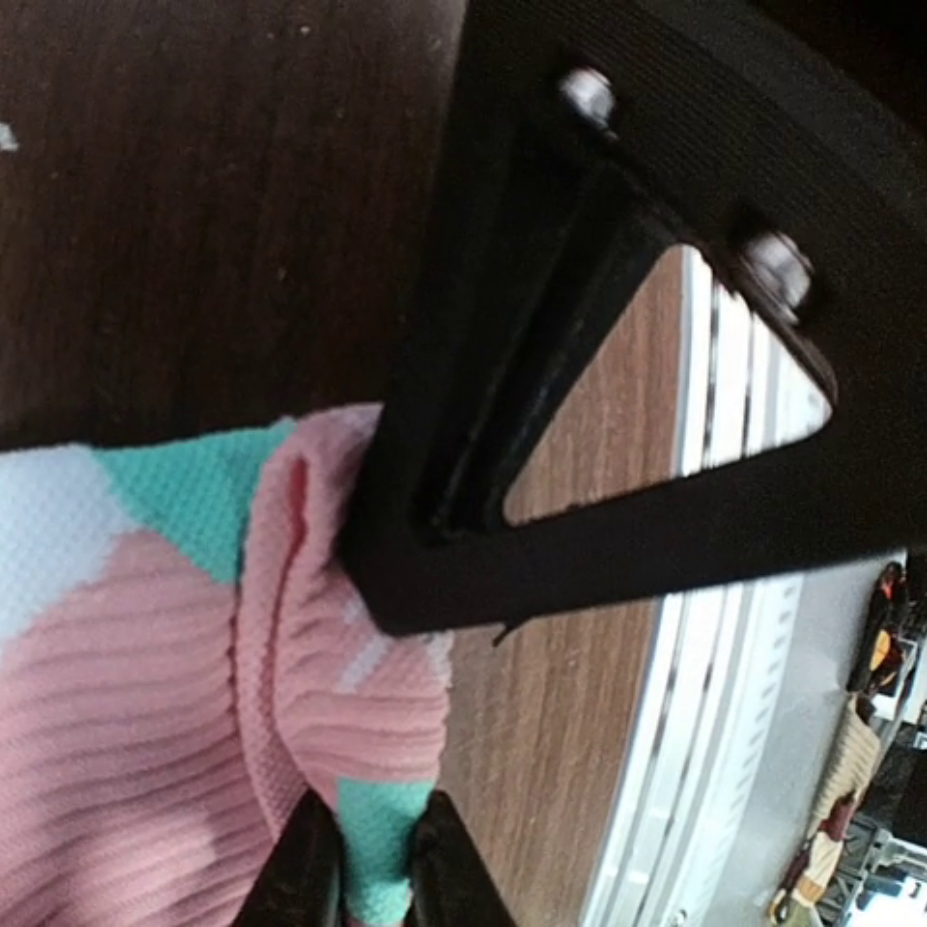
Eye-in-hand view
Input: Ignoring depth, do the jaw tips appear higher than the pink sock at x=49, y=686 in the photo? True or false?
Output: False.
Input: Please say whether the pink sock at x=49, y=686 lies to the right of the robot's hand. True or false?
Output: False.
